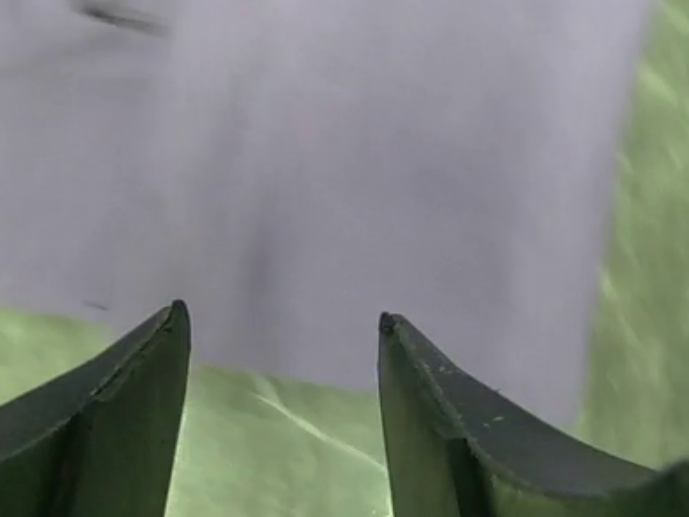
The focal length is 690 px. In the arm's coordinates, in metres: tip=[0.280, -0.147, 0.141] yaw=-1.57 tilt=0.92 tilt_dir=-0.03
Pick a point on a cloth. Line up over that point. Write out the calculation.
Cloth: at (400, 74)
Spot straight below the gripper: (286, 301)
Error right in the picture ≈ 0.046 m
Error up in the picture ≈ 0.094 m
Picture right, in the arm's axes = (cos(yaw), sin(yaw)) = (cos(-1.57), sin(-1.57)) = (0.001, -1.000)
Picture up, in the arm's axes = (-sin(yaw), cos(yaw)) = (1.000, 0.001)
Move = error right * picture right + error up * picture up = 0.046 * (0.001, -1.000) + 0.094 * (1.000, 0.001) = (0.094, -0.046) m
New position = tip + move = (0.280, -0.147) + (0.094, -0.046) = (0.374, -0.193) m
Length of the move = sqrt(0.094^2 + (-0.046)^2) = 0.105 m
Lined up before the move (within 0.02 m)? 0.105 >= 0.02, so no
